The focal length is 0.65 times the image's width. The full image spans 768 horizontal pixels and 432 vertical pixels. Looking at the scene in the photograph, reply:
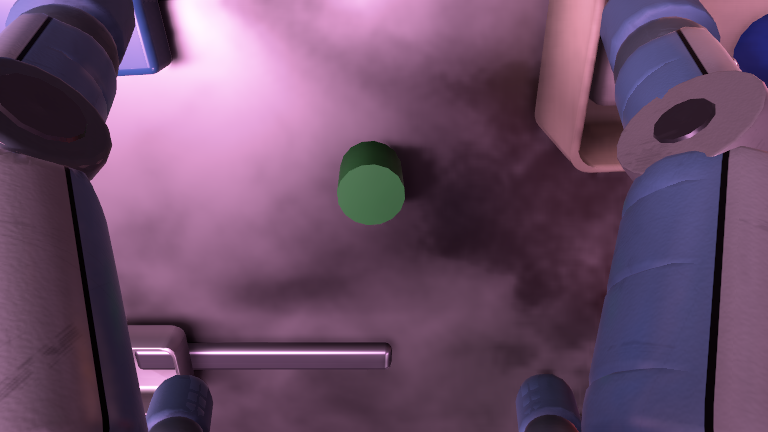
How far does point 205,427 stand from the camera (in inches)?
6.69

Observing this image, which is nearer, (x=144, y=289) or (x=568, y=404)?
(x=568, y=404)

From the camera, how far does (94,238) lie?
6.4cm

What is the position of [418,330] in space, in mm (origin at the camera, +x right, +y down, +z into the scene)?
(18, 59, 258)

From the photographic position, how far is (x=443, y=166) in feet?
0.701

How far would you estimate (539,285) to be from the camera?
24.6 cm

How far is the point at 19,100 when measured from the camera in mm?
69

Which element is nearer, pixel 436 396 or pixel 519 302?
pixel 519 302

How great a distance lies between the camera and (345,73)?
0.193m

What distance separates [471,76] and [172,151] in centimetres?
12.4

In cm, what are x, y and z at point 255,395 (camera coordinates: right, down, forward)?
(-7.1, 9.9, 27.8)

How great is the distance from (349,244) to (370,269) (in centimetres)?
1.7

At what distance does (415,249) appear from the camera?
23.4 centimetres

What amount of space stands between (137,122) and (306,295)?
0.107 meters

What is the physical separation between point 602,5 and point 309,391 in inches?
9.08

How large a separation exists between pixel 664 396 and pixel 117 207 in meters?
0.223

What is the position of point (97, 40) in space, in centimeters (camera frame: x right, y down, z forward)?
(-5.6, -3.4, 9.8)

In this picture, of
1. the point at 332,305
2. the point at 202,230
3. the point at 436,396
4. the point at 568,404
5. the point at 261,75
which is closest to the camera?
the point at 568,404

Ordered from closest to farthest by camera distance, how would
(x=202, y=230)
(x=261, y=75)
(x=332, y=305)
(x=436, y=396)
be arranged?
(x=261, y=75) → (x=202, y=230) → (x=332, y=305) → (x=436, y=396)

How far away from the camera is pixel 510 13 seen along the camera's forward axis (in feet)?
0.604

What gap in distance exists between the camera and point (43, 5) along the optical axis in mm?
98

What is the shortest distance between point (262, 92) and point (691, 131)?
0.158 meters

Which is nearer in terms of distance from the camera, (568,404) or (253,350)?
(568,404)
